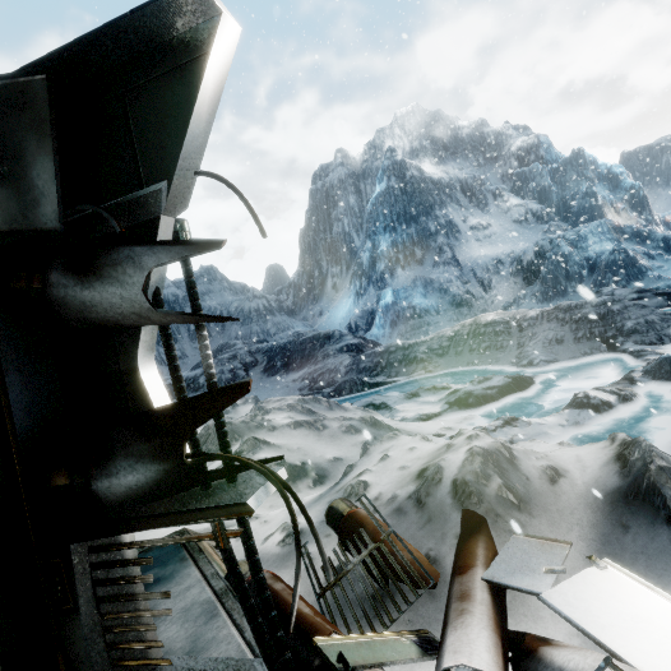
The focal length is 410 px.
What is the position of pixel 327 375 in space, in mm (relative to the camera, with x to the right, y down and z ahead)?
(-311, 1721, 18226)

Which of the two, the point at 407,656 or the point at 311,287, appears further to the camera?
the point at 311,287

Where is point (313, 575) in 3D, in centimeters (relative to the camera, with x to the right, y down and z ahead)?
(-14, 165, 296)

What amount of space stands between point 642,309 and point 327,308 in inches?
1453

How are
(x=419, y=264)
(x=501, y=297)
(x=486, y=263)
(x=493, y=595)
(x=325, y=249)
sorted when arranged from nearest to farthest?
(x=493, y=595), (x=501, y=297), (x=486, y=263), (x=419, y=264), (x=325, y=249)

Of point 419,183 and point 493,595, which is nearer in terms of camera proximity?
point 493,595

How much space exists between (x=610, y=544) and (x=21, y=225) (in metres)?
3.60

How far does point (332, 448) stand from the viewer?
6539mm

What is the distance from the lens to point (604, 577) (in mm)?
1979

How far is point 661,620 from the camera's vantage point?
1.72 m

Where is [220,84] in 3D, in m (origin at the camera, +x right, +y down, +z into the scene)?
(-0.48, -1.05, 1.67)

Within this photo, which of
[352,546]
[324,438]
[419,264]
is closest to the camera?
[352,546]

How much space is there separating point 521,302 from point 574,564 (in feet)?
86.9

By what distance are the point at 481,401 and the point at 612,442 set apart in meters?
5.90

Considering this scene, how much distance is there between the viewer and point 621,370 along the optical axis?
960 cm

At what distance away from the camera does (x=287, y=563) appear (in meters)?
3.19

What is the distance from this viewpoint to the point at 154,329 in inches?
75.1

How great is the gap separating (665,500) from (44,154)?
154 inches

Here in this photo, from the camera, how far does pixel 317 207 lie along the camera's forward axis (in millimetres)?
52661

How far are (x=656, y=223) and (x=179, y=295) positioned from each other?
4635cm

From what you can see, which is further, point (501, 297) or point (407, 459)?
point (501, 297)

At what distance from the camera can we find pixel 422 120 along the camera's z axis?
166 ft

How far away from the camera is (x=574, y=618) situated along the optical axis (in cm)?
175
